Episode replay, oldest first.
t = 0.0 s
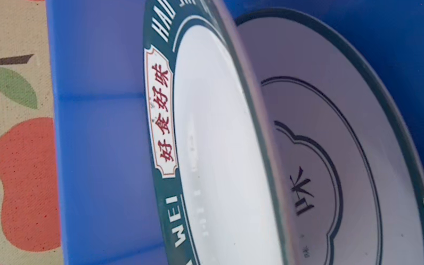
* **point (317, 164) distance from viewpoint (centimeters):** 14.8
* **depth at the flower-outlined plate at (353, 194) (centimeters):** 13.2
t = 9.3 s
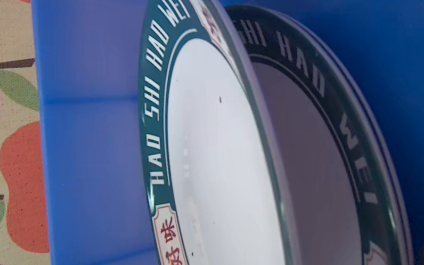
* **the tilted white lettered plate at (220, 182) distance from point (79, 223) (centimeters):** 10.9
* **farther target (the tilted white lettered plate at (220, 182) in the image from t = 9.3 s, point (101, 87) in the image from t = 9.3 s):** point (101, 87) in the image from t = 9.3 s
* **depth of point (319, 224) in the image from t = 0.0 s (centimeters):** 15.2
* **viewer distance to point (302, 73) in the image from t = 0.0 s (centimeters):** 14.4
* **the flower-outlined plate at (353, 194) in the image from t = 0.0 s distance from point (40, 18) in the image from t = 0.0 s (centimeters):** 53.8
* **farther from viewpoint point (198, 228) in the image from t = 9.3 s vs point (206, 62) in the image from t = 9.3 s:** point (198, 228) in the image from t = 9.3 s
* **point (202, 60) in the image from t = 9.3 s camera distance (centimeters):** 15.4
